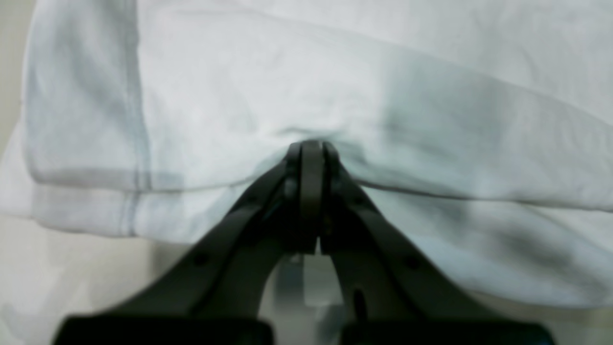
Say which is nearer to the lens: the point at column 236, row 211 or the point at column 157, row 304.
Looks like the point at column 157, row 304.

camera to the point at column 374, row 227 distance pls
Estimated at 73 mm.

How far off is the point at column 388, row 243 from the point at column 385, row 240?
1 mm

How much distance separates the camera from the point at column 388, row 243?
Its depth is about 68 mm.

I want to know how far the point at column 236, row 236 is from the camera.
The point at column 236, row 236 sits about 70 mm away.

